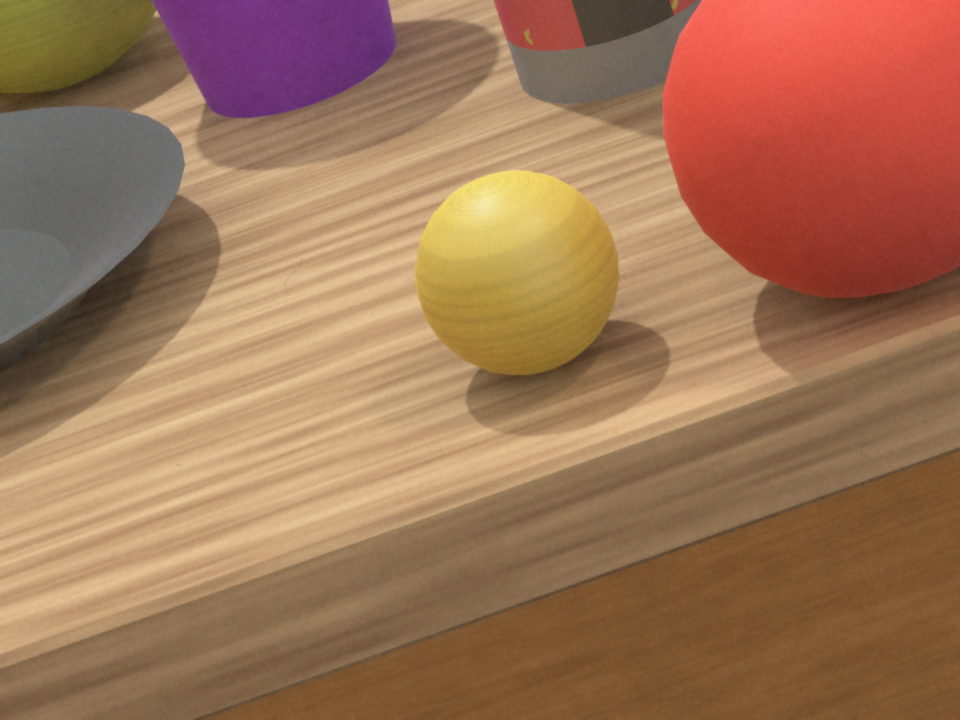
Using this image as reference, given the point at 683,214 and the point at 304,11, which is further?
the point at 304,11

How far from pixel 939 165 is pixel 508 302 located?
0.301ft

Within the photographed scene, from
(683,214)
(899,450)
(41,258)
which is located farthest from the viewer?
(41,258)

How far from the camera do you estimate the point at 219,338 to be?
68.5cm

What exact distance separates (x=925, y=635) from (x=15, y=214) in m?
0.929

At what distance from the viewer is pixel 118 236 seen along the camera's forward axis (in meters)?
0.724

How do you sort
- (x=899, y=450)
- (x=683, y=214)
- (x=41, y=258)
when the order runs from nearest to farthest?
(x=899, y=450), (x=683, y=214), (x=41, y=258)

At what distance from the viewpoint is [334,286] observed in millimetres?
691

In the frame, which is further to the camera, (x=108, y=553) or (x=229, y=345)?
(x=229, y=345)

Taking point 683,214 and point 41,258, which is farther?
point 41,258

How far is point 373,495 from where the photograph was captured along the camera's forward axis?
597 millimetres

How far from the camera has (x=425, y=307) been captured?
2.004ft

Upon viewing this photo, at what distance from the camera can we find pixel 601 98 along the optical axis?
0.740 metres

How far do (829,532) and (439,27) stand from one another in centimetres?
79.8

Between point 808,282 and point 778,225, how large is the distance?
0.018 meters

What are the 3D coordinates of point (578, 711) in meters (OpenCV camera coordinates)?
(0.053, 0.190, 1.591)

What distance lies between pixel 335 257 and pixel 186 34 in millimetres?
118

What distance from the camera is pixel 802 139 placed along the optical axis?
56.6 centimetres

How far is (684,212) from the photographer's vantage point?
2.195 ft

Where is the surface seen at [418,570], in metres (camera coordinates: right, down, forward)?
(-0.012, 0.042, 0.592)

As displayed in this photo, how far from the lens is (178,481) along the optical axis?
62.8 cm

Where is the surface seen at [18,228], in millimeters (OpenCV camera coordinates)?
(-121, -34, 771)
